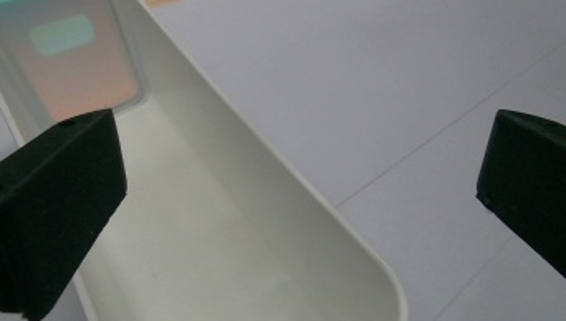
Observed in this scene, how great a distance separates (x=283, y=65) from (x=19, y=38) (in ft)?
0.694

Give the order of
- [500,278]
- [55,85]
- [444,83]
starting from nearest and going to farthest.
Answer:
[500,278]
[55,85]
[444,83]

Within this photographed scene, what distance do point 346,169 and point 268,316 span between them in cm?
12.4

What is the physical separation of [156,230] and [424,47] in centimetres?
32.8

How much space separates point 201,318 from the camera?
8.18 inches

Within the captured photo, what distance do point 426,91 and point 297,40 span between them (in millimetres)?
140

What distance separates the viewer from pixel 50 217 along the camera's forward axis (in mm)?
63

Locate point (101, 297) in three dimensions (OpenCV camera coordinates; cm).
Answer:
(-10.7, 8.0, 21.0)

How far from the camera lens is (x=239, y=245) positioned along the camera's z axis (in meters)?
0.236

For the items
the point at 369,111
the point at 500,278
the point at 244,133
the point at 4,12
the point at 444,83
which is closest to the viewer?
the point at 244,133

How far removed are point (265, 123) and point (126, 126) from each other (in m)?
0.112

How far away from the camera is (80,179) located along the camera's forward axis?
7.1 cm

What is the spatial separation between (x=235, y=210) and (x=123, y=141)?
10.7 centimetres

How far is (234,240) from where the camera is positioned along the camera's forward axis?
0.237 metres

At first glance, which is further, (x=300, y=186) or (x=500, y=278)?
(x=500, y=278)

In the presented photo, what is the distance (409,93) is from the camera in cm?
34.1

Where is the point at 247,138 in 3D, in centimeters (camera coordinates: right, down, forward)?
(-1.8, -1.1, 18.2)

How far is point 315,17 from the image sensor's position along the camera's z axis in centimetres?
40.2

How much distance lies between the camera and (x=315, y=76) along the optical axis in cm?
34.4

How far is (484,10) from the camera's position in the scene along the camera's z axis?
0.444 m

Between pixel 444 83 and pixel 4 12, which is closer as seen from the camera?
pixel 4 12

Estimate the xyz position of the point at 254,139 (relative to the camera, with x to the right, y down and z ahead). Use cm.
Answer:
(-1.4, -1.0, 17.6)

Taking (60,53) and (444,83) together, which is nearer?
(60,53)
